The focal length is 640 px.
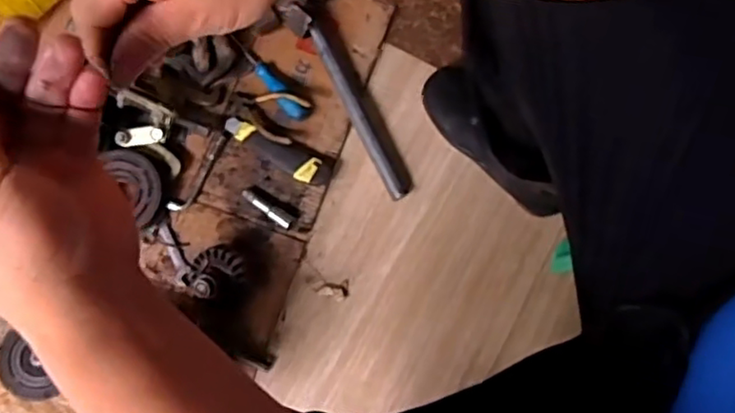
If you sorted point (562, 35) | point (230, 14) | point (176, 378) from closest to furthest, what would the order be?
point (176, 378), point (230, 14), point (562, 35)

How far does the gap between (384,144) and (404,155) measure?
32mm

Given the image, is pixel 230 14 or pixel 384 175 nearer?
pixel 230 14

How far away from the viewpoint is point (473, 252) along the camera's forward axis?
2.788ft

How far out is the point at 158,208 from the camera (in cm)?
83.3

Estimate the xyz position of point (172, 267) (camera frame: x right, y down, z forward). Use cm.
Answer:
(-25.9, 8.1, 85.0)

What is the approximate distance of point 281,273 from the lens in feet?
2.736

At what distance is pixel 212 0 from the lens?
31.9 cm

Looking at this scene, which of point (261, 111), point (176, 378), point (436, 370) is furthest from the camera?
point (261, 111)

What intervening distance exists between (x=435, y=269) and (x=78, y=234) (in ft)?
2.022

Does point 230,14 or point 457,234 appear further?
point 457,234

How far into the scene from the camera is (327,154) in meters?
0.876

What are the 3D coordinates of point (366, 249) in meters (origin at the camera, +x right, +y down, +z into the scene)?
(-0.002, 0.057, 0.853)

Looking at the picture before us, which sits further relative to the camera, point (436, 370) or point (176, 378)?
point (436, 370)

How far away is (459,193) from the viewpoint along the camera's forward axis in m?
0.860

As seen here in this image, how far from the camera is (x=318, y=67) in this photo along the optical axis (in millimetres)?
899

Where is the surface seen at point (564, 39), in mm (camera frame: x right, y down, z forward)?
(144, -123, 470)

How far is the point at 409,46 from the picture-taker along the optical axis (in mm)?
926

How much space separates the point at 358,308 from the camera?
83.1 cm

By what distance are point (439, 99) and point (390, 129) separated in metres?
0.079

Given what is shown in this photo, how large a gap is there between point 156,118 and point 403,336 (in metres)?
0.426

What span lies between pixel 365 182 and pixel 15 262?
64.0 centimetres
